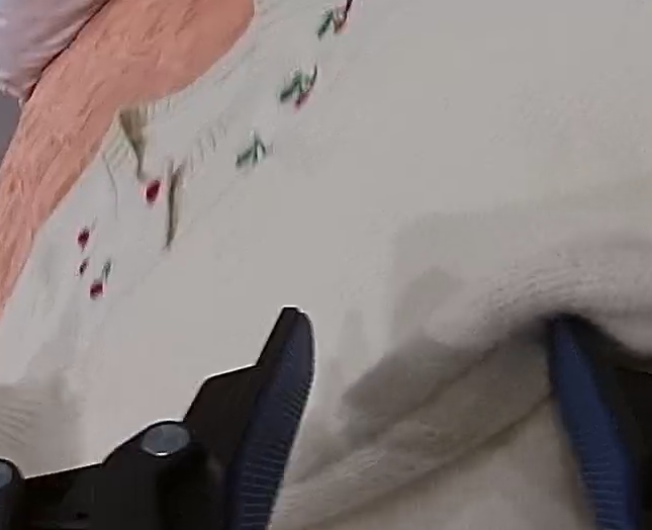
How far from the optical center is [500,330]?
0.376 feet

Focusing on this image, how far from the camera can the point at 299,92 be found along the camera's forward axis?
250 mm

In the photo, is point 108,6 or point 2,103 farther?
point 2,103

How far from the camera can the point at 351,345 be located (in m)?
0.148

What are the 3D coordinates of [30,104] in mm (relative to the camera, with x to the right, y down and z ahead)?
(-487, -236, 906)

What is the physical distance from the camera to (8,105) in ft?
5.201

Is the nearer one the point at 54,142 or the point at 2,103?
the point at 54,142

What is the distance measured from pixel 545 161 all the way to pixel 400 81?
0.071 metres

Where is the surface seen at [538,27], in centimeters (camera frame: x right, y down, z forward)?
(5.0, -5.6, 13.5)

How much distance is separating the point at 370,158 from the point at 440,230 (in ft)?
0.147

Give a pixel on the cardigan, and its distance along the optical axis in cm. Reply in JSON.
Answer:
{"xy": [529, 126], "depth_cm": 12.6}

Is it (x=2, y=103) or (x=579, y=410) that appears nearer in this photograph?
(x=579, y=410)

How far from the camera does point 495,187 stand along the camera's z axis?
5.04 inches

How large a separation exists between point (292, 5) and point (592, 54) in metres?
0.200

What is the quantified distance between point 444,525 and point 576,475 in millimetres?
34

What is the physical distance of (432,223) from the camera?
0.462 ft

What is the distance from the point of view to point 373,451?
142 millimetres

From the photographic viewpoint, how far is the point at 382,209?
0.159 meters
